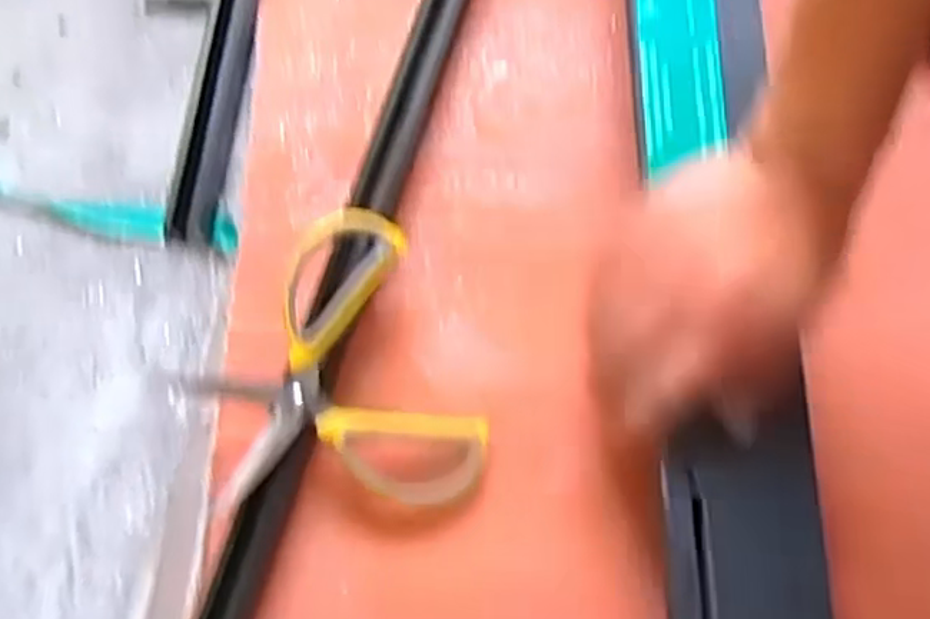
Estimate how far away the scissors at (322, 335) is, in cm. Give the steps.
Opposite edges: (386, 218), (221, 515)
Physical size across the line of sight ≈ 17.4 cm
Size in the image = √((386 - 221)² + (515 - 218)²) = 340 px
Focal length ≈ 870 px
Distance = focal length × physical size / size in the image = 870 × 17.4 / 340 = 44.5 cm
